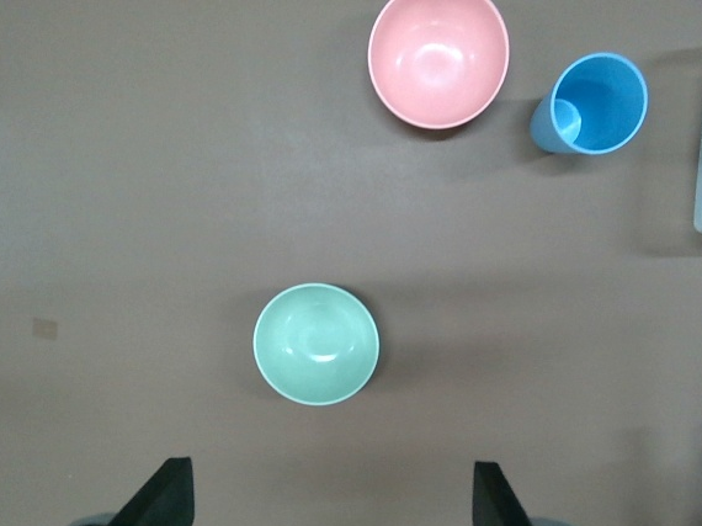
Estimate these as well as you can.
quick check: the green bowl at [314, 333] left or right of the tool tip Left
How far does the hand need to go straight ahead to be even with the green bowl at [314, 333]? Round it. ~16 inches
